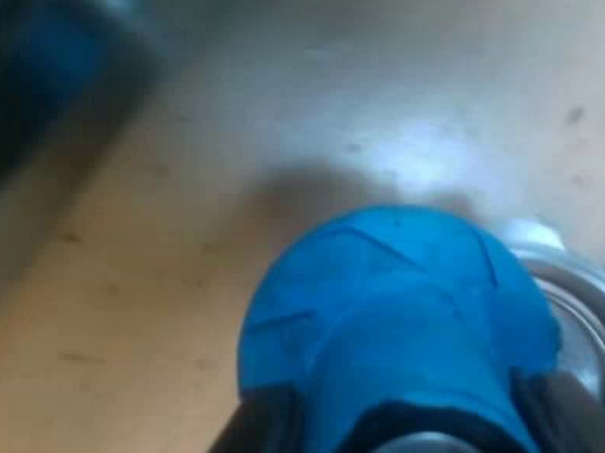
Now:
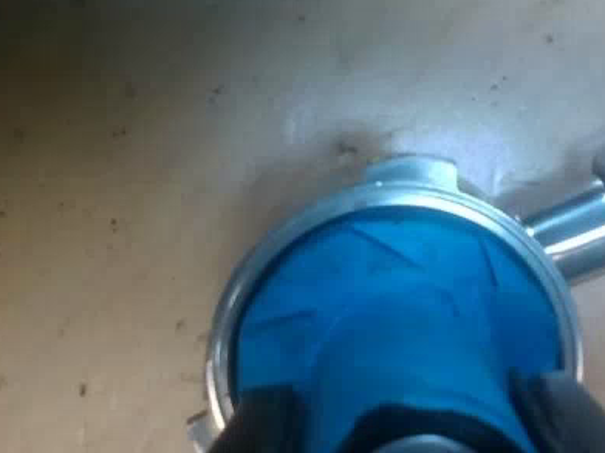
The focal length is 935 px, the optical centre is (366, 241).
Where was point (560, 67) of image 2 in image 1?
[586, 202]
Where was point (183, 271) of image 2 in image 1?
hidden
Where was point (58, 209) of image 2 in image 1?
[149, 353]
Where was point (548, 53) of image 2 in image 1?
[575, 190]
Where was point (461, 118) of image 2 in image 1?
hidden
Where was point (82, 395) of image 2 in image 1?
out of view
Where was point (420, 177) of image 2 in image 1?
hidden
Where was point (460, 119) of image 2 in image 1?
hidden
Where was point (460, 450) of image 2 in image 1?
moved
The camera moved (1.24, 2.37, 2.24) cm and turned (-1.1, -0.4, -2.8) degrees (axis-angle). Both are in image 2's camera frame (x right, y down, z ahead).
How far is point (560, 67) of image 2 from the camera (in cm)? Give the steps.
Match in image 1: (586, 202)
Lens distortion: small
With the camera's turn undone = (586, 202) rotated by (1.1, 0.4, 2.8) degrees = (595, 195)
Disparity in y = 195 - 67 = 128 px
Pixels from centre = 195 - 241 = -46 px
Depth = (focal length × move down - pixels from centre × move ahead) / disparity = (935 × 2.37 - (-46) × 2.24) / 128 = (2215.95 - (-103.04)) / 128 = 2318.99 / 128 = 18.1 cm
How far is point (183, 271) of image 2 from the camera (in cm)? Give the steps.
Match in image 1: hidden, so can't triangulate
Depth ≈ 17.9 cm
